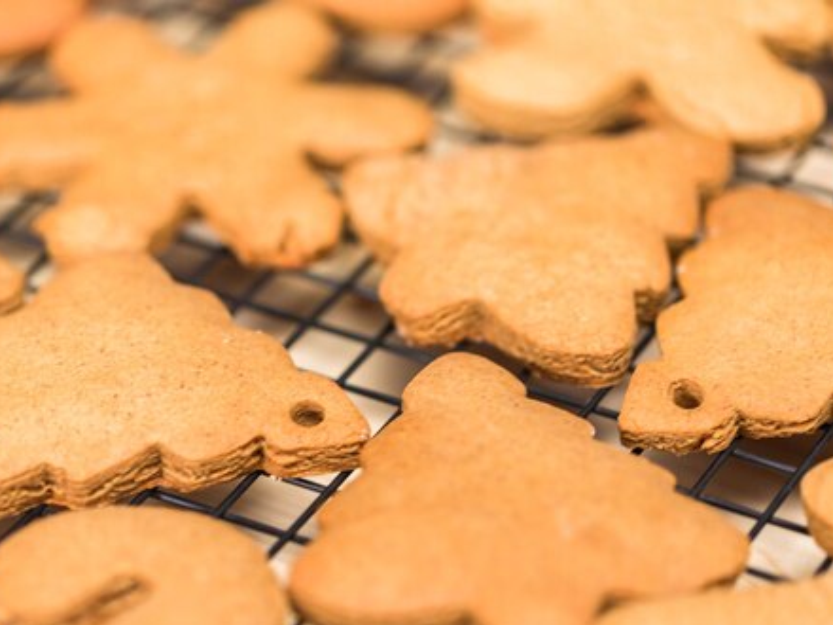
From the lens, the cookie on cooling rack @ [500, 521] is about 359 millimeters away.
